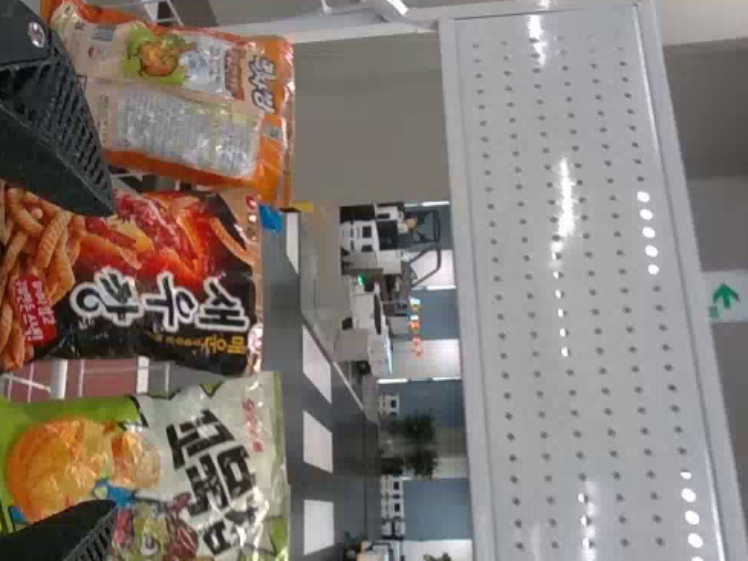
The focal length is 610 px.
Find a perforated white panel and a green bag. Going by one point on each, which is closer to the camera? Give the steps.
Perforated white panel: at (589, 359), depth ~ 46.2 cm
Green bag: at (130, 468), depth ~ 41.4 cm
Comparison: 41.4 < 46.2
Closer to the camera: green bag
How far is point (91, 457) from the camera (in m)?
0.40
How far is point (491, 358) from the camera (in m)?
0.47
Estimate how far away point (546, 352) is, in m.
0.47
